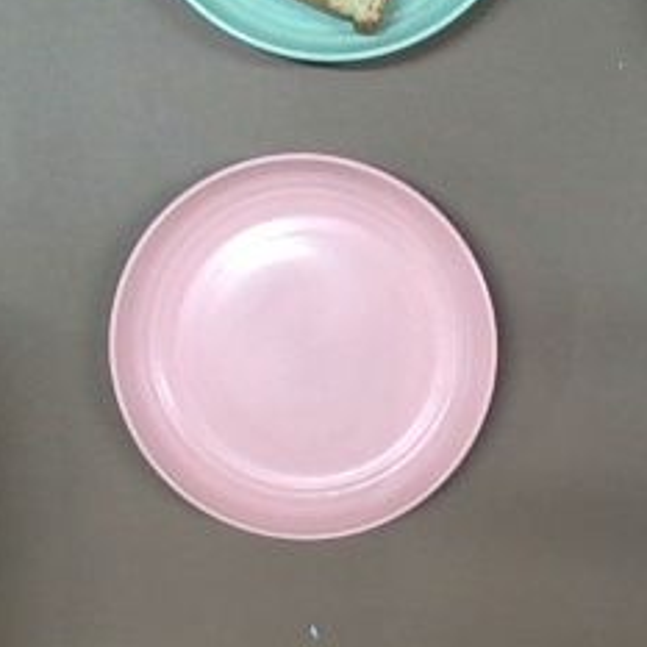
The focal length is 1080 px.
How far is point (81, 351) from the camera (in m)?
0.575
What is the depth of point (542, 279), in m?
0.558
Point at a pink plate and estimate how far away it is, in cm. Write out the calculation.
Position in the image: (304, 342)
Opposite edges: (109, 347), (498, 347)
Apparent size = 498 - 109 = 389 px
Physical size ≈ 20.0 cm
Depth = focal length * physical size / apparent size = 1080 * 20.0 / 389 = 55.5 cm
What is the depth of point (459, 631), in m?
0.606
